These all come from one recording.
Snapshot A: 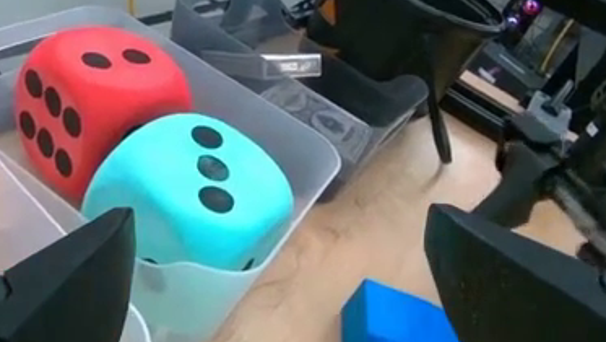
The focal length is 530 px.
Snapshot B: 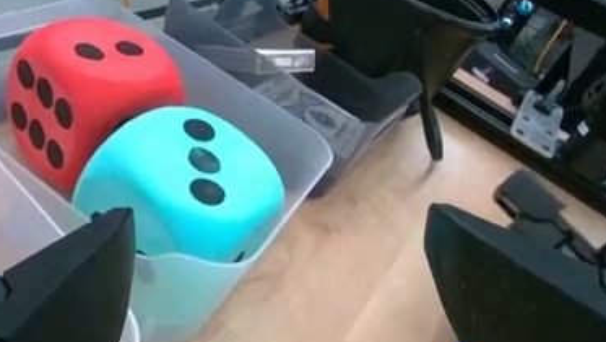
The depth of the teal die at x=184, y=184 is 233 mm.
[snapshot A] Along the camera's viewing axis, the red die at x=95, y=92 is 261 mm out.
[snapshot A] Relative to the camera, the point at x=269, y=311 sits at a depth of 313 mm.
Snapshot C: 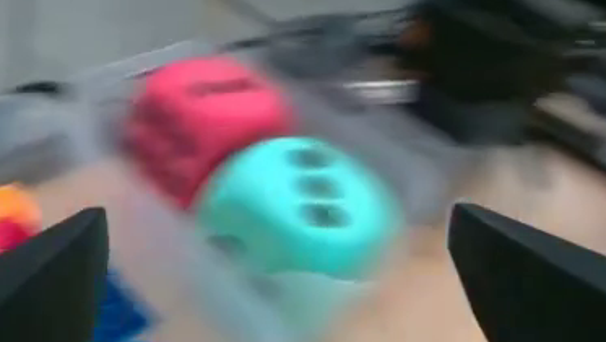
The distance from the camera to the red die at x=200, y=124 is 297 mm.
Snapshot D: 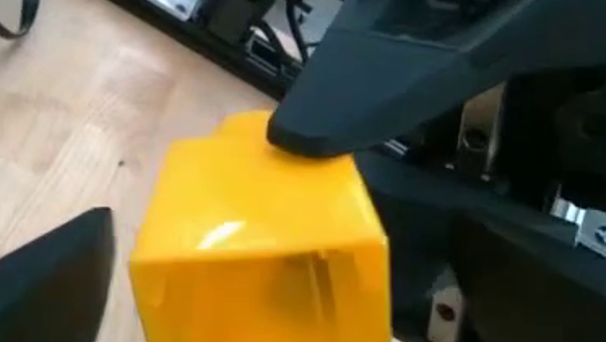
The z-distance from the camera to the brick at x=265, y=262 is 68 mm.
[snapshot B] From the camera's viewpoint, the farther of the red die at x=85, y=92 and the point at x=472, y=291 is the red die at x=85, y=92.
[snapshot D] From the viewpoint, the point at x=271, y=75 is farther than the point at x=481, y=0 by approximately 364 mm.
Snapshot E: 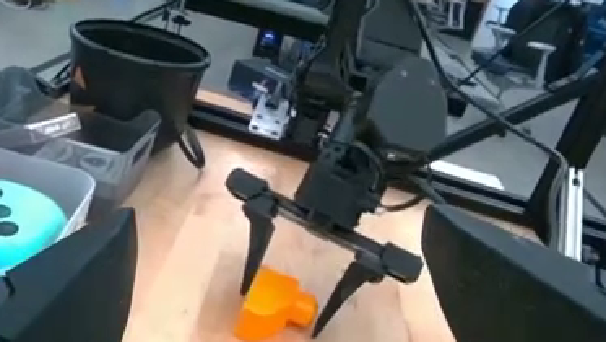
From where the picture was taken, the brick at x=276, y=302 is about 445 mm away.
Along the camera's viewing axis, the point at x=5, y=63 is 2713 mm out.
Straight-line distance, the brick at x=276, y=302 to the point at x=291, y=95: 419 mm.
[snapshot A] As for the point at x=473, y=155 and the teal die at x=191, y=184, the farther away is the point at x=473, y=155.
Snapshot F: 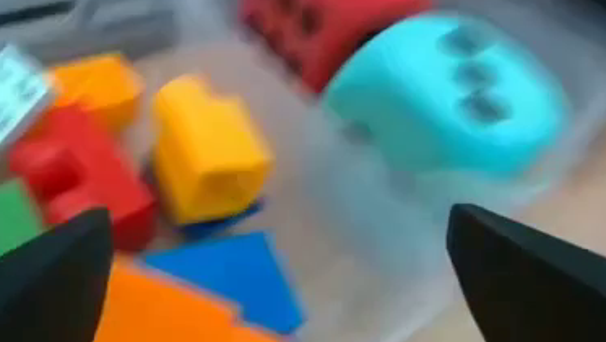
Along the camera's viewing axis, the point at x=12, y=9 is 210 mm out.
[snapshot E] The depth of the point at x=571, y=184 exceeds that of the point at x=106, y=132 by 179 mm.
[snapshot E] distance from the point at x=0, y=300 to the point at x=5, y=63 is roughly 3169 mm
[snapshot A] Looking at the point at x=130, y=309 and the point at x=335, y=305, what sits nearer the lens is the point at x=130, y=309.
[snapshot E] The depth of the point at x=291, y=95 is 800 mm.
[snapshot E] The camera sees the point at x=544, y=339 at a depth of 79 mm.
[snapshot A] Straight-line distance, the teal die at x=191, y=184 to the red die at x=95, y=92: 77 mm.
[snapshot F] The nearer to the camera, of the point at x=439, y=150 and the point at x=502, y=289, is the point at x=502, y=289.
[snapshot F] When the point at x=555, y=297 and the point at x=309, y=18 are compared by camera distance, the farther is the point at x=309, y=18.
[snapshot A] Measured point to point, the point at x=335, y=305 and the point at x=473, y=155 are 305 mm apart.
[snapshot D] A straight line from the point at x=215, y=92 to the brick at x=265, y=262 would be 381 mm long.
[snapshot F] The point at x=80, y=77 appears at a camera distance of 240 mm.
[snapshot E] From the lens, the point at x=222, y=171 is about 680 mm away.
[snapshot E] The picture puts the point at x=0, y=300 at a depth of 63 mm.
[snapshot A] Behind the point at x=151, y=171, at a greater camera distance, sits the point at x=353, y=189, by 208 mm.
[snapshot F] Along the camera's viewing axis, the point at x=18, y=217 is 179 mm out.
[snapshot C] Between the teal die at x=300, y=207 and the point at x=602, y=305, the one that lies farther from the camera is the teal die at x=300, y=207.
